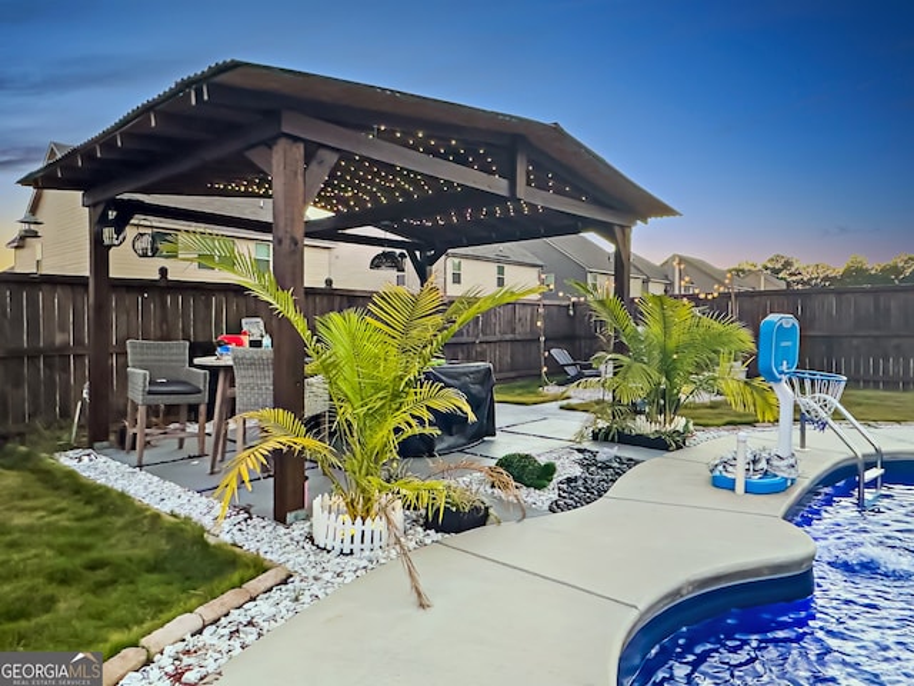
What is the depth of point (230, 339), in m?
5.902
